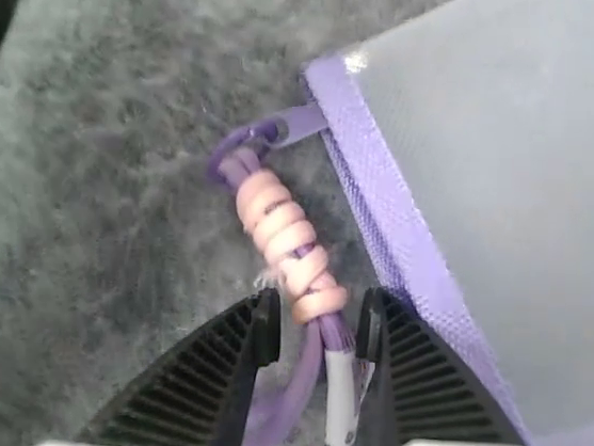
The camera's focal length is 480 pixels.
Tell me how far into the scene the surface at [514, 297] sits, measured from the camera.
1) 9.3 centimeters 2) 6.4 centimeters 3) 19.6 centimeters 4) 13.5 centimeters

4

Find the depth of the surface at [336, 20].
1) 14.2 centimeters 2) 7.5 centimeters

1

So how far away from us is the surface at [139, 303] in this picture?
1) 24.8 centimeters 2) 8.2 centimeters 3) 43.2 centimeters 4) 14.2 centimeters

4

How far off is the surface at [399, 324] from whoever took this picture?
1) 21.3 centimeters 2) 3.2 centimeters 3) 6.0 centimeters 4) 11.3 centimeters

4

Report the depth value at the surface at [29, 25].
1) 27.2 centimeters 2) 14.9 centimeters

2

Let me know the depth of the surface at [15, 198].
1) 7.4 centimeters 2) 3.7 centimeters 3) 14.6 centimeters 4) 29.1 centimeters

3

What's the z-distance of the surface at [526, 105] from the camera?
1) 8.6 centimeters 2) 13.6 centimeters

2

